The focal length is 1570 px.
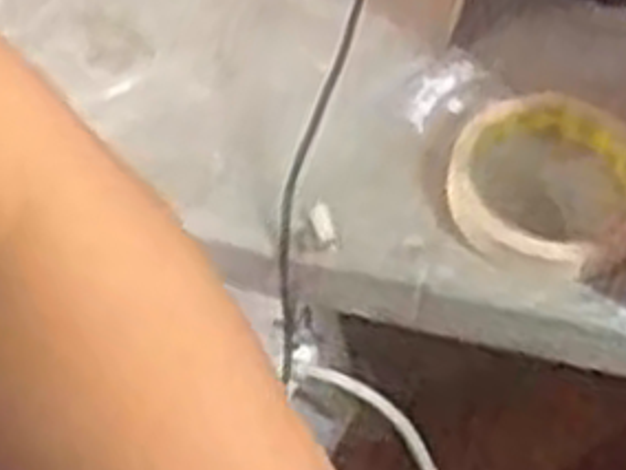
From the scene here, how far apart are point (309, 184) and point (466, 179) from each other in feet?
0.25

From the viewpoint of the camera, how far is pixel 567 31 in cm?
90.5

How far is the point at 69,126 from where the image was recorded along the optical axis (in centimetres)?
38.9

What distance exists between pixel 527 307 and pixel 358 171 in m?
0.11

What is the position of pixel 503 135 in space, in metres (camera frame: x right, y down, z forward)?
(0.096, -0.050, 0.806)

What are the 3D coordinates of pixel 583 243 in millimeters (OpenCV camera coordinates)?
(126, 4, 753)

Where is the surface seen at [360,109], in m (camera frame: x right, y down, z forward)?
(0.024, -0.065, 0.819)

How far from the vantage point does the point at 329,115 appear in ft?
2.67

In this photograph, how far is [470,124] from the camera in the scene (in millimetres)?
810

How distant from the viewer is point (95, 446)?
0.39 meters

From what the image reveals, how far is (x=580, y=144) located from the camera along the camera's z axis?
803 mm

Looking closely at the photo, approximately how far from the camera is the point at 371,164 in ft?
2.59

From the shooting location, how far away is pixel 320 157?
792 millimetres

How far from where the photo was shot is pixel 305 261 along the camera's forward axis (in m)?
0.76
